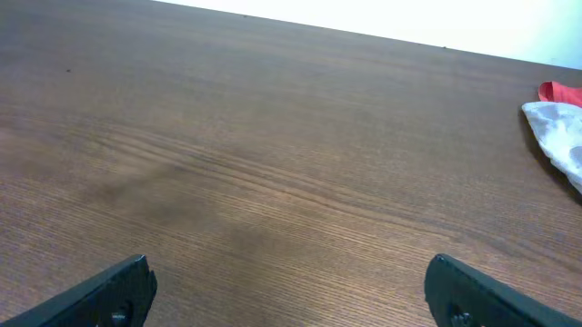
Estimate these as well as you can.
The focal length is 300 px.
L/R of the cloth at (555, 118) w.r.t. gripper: Right.
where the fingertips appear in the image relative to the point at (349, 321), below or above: Above.
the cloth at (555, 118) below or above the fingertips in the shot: Above.
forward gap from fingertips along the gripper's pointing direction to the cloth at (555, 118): 26 centimetres.
